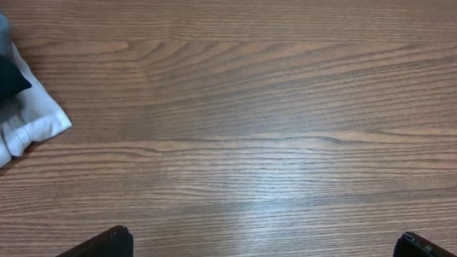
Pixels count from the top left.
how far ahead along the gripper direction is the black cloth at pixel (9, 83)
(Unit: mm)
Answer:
136 millimetres
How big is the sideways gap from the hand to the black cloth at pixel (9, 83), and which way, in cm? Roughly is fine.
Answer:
19 centimetres to the left
